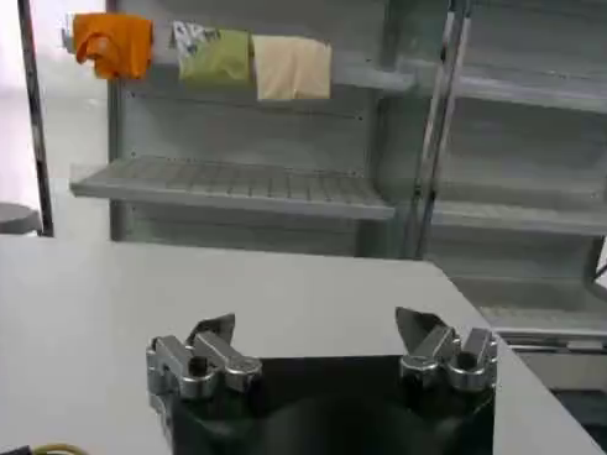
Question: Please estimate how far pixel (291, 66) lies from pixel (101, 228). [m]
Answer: 0.95

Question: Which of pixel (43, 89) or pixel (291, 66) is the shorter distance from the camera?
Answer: pixel (291, 66)

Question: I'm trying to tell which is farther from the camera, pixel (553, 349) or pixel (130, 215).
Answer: pixel (130, 215)

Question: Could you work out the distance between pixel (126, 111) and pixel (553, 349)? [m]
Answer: 1.57

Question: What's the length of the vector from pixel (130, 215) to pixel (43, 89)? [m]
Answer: 0.60

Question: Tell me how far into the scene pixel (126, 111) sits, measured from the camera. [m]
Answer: 1.40

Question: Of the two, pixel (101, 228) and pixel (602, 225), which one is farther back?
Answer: pixel (101, 228)

